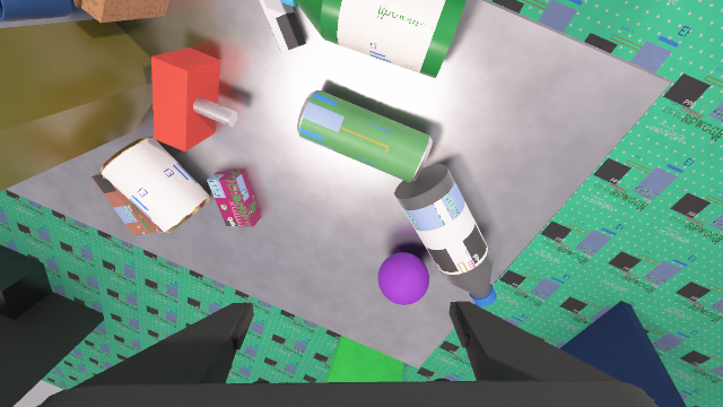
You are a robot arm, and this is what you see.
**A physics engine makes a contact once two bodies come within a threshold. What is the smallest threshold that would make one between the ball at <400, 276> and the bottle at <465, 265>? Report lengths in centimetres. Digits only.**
1.8

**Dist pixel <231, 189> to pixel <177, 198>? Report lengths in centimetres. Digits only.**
6.4

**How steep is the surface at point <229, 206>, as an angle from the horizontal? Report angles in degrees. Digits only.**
0

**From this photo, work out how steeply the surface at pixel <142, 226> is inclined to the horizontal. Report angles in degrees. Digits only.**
0

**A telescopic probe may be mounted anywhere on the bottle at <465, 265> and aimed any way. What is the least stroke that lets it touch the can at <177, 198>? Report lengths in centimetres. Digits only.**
25.6

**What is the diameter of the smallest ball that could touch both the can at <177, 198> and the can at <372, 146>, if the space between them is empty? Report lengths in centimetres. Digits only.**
17.9

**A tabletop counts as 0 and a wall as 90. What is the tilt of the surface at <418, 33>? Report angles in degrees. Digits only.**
2

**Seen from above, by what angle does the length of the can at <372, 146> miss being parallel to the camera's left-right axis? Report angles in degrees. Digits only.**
19

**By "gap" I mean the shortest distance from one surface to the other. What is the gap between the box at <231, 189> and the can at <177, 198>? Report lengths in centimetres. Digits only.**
1.0

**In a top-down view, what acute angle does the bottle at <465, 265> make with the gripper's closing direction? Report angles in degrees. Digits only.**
58

